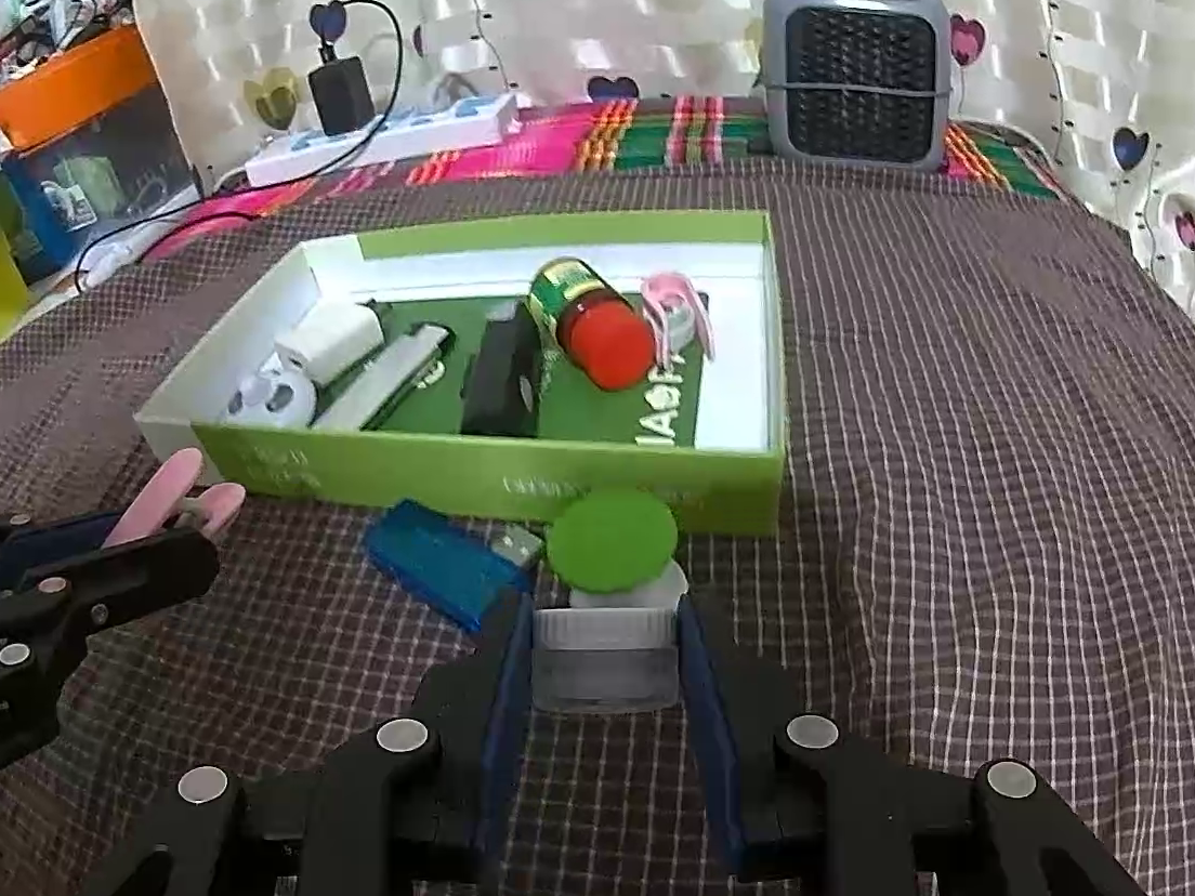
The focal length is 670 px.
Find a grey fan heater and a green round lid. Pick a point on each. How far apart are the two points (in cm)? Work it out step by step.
Grey fan heater: at (857, 48), depth ≈ 32.1 cm
Green round lid: at (611, 541), depth ≈ 16.6 cm
Offset in the image plane ≈ 29.7 cm
Depth offset = 32.1 - 16.6 = 15.5 cm
Straight-line distance = √(offset in the image plane² + depth offset²) = √(29.7² + 15.5²) = 33.5 cm
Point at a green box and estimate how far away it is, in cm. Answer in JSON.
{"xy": [724, 487], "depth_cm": 18.0}
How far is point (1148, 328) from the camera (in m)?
0.246
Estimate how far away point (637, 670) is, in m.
0.114
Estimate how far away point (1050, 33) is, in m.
0.385
